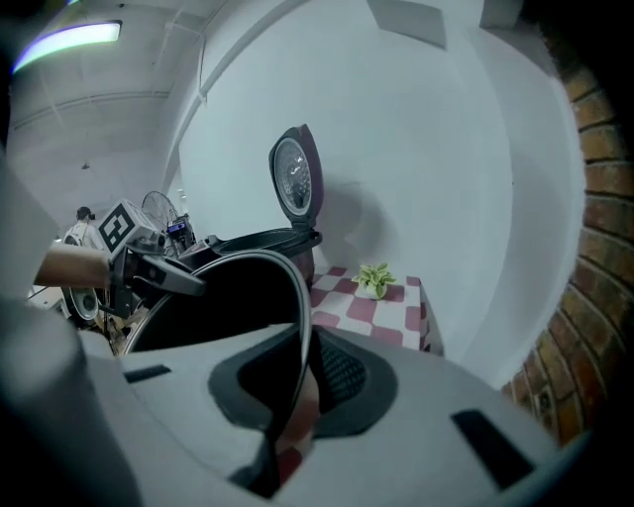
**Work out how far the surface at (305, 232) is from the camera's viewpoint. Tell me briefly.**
The range from the camera to the surface at (305, 232) is 0.401 meters.

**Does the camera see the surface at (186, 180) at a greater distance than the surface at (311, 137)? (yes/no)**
Yes.

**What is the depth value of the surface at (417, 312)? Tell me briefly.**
Measured from the camera, the surface at (417, 312) is 0.298 meters away.

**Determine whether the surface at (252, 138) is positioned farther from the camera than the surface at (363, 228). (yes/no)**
Yes.

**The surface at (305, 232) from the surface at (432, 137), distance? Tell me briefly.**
A string stretched from the surface at (305, 232) to the surface at (432, 137) would measure 0.441 meters.

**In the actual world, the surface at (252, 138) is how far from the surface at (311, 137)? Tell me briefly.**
The real-world distance between the surface at (252, 138) and the surface at (311, 137) is approximately 0.523 meters.

